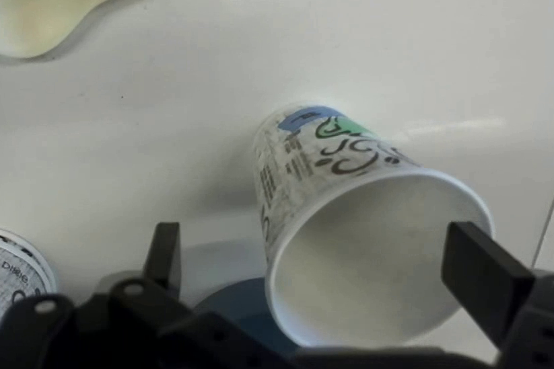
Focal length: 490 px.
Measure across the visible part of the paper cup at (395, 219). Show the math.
True size ~ 7.9 cm
Endpoints: (264, 234), (488, 210)
Apparent size = sqrt((488 - 264)**2 + (234 - 210)**2) = 225 px
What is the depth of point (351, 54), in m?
0.264
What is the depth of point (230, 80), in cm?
26.2
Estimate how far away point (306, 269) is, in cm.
22.2
